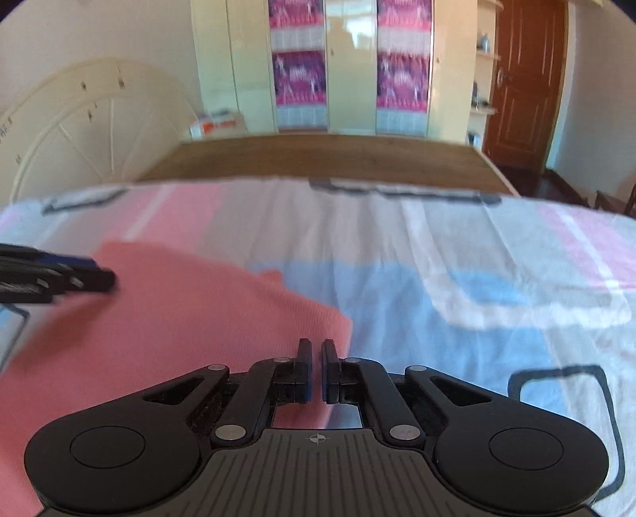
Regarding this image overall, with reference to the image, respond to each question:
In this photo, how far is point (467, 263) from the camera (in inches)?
9.33

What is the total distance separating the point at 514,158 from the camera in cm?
230.8

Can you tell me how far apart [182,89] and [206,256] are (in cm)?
208.5

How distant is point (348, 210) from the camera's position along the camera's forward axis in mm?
302

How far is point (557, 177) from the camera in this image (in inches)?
85.92

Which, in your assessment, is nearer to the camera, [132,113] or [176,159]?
[132,113]

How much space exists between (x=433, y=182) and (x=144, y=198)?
1128 mm

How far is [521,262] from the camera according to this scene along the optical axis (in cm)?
23.4

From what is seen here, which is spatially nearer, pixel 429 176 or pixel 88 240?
pixel 88 240

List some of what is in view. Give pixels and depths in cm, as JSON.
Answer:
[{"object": "bedsheet", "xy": [457, 254], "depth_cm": 24.6}, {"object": "cream wardrobe", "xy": [349, 67], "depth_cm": 170.9}, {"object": "brown door", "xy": [524, 80], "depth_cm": 173.4}]

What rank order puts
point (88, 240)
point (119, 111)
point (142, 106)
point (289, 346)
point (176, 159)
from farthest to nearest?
point (176, 159) → point (142, 106) → point (119, 111) → point (88, 240) → point (289, 346)

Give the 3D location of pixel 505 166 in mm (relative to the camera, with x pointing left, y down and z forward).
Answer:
(-1835, -1096, 2352)

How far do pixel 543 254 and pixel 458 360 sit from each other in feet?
0.566

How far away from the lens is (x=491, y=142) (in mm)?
2245

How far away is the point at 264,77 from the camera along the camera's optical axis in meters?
1.811

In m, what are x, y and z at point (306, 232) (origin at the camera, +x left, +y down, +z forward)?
(0.012, -0.042, 0.277)

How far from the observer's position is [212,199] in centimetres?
34.1

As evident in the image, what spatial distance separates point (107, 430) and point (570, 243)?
15.92 inches
